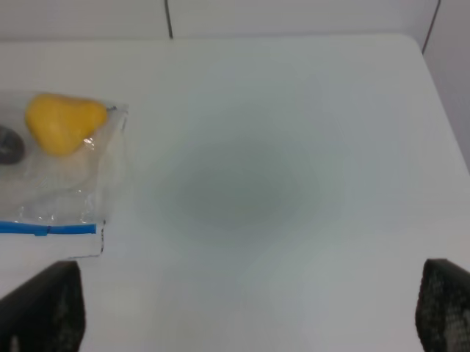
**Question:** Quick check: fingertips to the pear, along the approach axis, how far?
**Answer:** 376 millimetres

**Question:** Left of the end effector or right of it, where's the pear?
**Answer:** left

